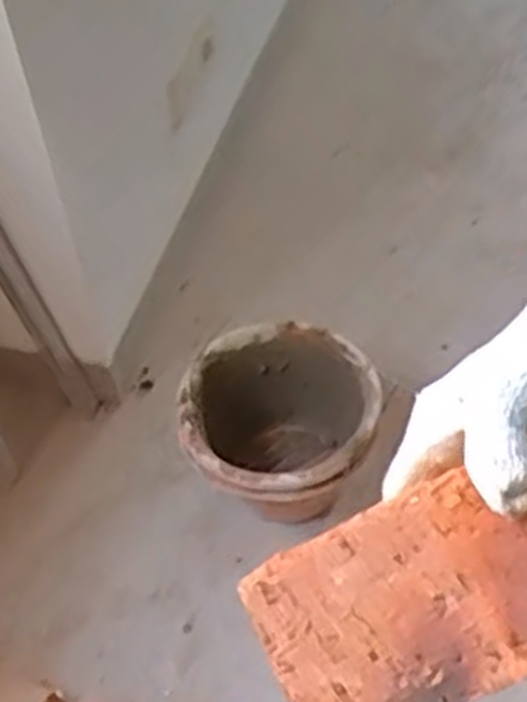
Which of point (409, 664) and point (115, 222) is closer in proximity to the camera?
point (409, 664)

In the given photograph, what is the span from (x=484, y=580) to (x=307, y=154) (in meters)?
1.37

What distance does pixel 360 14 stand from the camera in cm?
190.2

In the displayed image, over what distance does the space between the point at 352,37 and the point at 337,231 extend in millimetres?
464

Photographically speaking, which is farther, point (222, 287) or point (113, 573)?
point (222, 287)

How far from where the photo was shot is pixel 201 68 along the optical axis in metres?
1.50

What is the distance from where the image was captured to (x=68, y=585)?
1.21 meters

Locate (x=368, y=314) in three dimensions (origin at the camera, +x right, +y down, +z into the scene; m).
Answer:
(0.160, -0.054, 1.482)

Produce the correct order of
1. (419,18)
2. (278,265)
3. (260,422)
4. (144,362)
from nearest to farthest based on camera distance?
(260,422)
(144,362)
(278,265)
(419,18)

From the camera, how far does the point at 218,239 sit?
1588 mm

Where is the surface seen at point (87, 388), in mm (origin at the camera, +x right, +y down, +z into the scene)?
(-243, 53, 1345)

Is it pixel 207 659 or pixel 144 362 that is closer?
pixel 207 659

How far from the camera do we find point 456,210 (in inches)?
62.48

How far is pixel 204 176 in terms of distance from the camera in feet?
5.15

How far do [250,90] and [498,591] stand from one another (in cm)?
135.1

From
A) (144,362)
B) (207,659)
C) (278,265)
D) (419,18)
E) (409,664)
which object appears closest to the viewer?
(409,664)

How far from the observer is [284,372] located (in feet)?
4.22

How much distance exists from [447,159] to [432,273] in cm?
24.5

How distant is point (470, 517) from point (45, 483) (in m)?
0.96

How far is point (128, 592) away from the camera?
3.907 feet

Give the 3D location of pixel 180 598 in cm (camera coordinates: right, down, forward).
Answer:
(-10.3, 30.6, 118.6)

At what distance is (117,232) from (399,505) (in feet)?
3.64

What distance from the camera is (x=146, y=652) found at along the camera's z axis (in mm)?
1150
